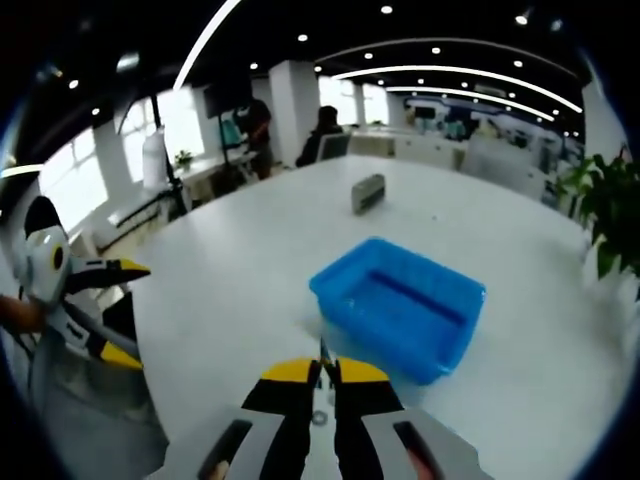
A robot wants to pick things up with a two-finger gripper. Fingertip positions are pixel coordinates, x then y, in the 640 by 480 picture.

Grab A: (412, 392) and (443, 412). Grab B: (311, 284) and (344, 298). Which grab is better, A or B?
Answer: B

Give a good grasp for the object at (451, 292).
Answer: [[446, 336], [474, 350]]

